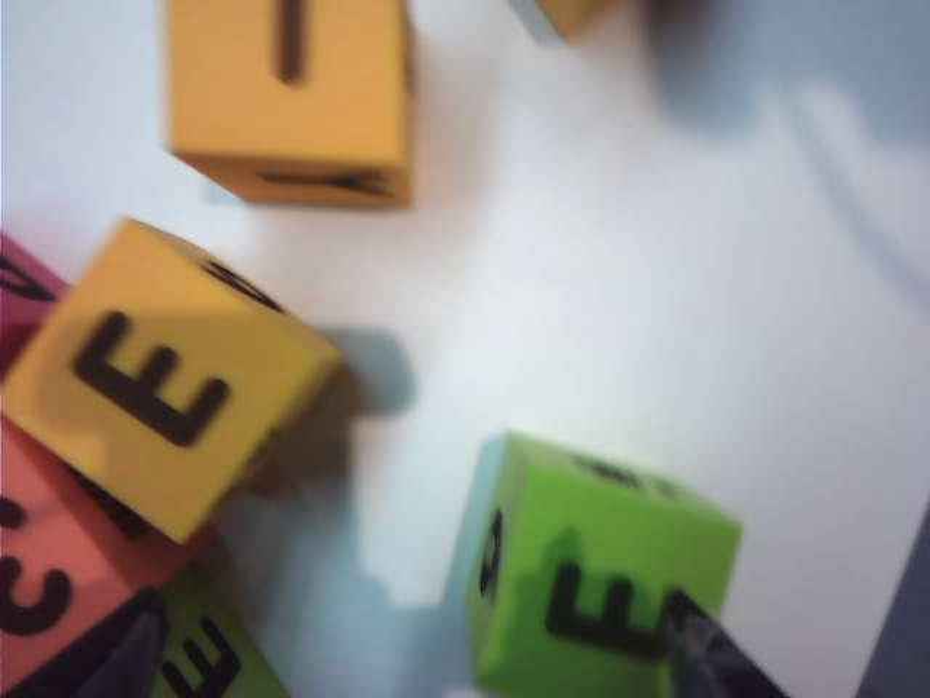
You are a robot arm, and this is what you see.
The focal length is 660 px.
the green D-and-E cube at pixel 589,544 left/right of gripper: right
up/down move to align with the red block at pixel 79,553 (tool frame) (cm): 3 down
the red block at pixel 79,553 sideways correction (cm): 8 to the left
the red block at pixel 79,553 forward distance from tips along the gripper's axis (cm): 4
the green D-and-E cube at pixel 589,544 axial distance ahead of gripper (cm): 4
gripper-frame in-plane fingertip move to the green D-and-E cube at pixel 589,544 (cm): 3 to the right and 3 down
